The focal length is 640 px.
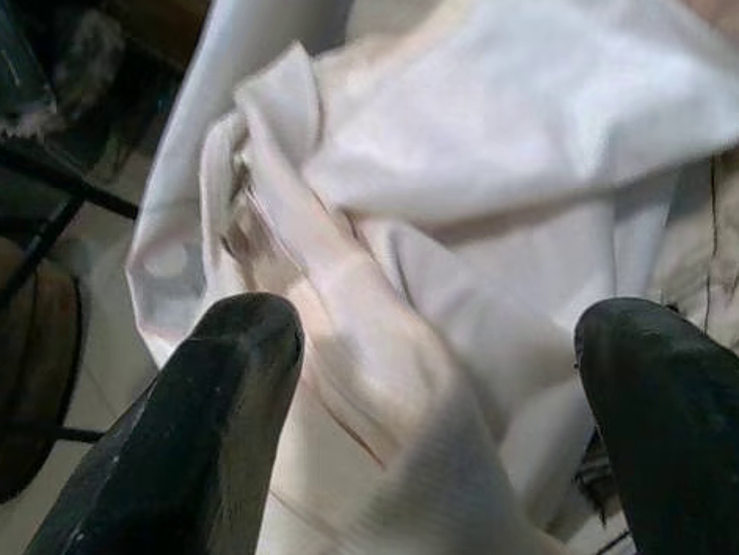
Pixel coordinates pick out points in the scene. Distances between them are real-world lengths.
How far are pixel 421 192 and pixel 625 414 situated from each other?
8.9cm

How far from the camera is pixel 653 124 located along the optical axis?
150 mm

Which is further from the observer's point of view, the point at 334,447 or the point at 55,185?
the point at 55,185

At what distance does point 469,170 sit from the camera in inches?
6.31

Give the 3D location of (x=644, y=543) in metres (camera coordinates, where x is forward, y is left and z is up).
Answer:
(0.081, -0.035, -0.034)

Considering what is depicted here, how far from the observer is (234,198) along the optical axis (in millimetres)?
213

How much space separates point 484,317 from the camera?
0.482 feet

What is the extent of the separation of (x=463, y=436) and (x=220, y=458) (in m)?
0.057

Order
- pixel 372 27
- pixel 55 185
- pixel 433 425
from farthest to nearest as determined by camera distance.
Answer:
pixel 55 185, pixel 372 27, pixel 433 425

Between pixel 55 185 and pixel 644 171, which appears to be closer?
pixel 644 171

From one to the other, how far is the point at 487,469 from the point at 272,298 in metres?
0.047

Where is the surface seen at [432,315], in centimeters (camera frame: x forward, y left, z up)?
(14.5, -1.4, -0.9)

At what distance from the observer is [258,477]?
0.278 feet

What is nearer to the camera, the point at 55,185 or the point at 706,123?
the point at 706,123

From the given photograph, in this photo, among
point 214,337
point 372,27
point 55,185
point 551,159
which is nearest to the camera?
point 214,337

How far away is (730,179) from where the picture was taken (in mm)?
170

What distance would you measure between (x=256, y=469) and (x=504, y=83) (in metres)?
0.123

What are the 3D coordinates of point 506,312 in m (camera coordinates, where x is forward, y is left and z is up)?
(0.149, -0.032, -0.008)

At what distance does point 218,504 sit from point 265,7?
0.261 meters

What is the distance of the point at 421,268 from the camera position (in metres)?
0.149

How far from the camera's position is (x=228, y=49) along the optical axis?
10.88 inches

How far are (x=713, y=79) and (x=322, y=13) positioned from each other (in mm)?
203

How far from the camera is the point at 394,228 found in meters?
0.155
